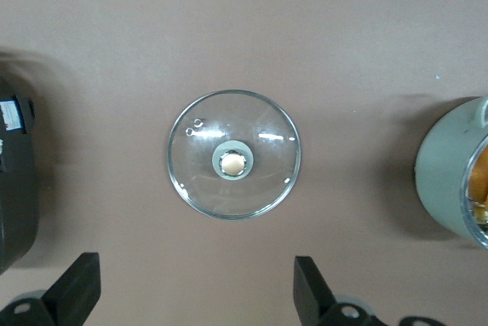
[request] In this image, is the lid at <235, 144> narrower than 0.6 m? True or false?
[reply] True.
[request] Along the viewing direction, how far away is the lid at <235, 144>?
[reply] In this image, the depth of the lid at <235, 144> is roughly 0.577 m.
